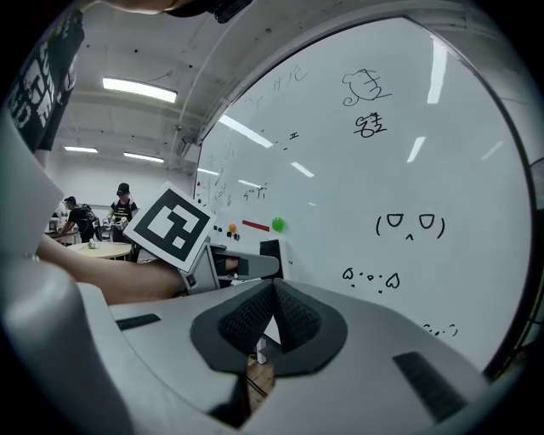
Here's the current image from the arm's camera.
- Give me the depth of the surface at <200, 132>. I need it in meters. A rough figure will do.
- 2.51 meters
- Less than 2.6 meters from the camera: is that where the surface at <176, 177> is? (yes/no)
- no
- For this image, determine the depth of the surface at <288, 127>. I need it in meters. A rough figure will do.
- 0.26 meters
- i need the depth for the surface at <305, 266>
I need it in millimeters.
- 215 millimeters
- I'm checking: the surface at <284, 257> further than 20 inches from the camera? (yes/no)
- no
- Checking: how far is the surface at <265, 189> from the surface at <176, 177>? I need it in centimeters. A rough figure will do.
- 580 centimeters
